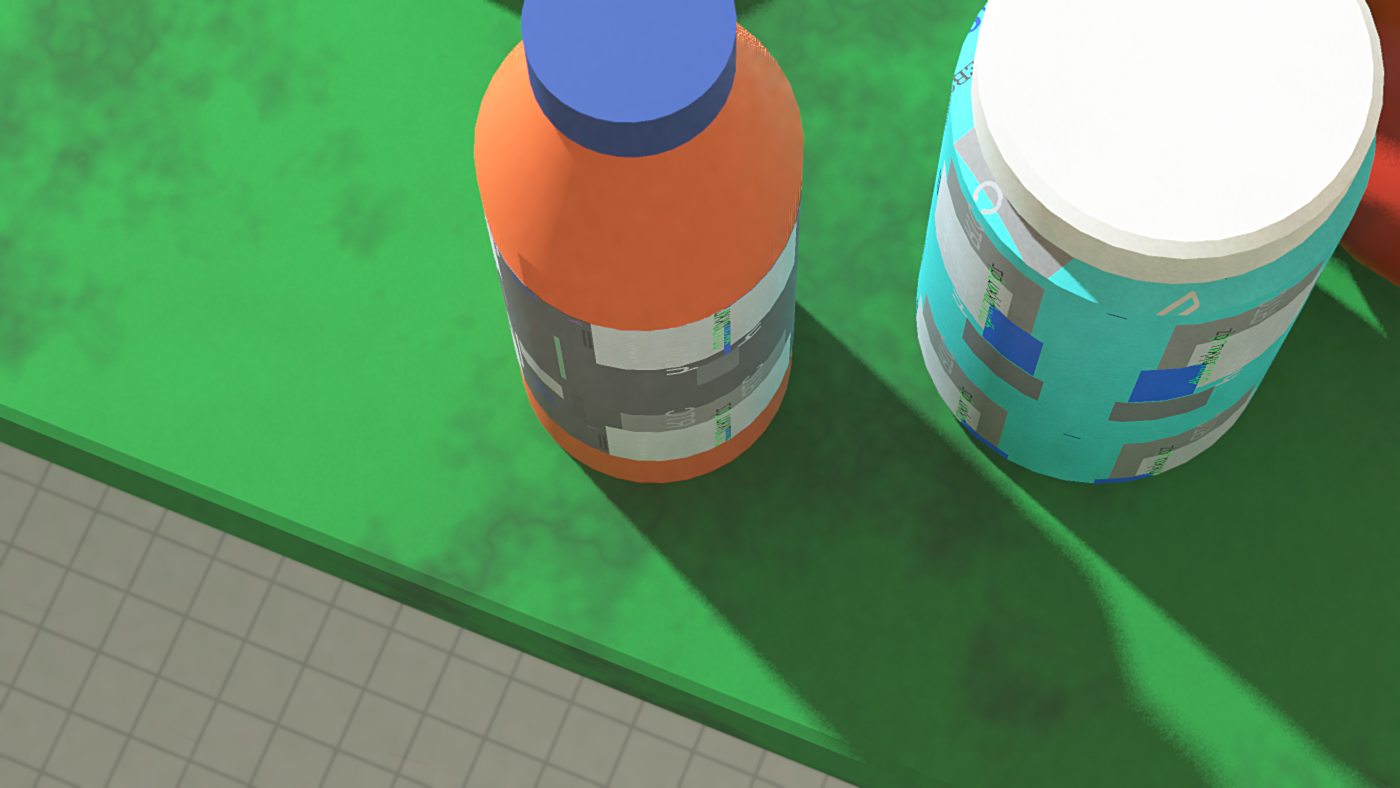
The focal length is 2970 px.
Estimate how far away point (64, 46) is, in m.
0.575
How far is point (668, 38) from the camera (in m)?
0.413
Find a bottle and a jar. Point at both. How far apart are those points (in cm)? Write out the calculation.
Bottle: pixel (645, 229), depth ≈ 43.7 cm
Jar: pixel (1137, 217), depth ≈ 43.3 cm
Offset across the image ≈ 7.2 cm
Depth offset = 43.7 - 43.3 = 0.4 cm
Straight-line distance = √(offset across the image² + depth offset²) = √(7.2² + 0.4²) = 7.2 cm
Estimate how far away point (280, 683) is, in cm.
141.3
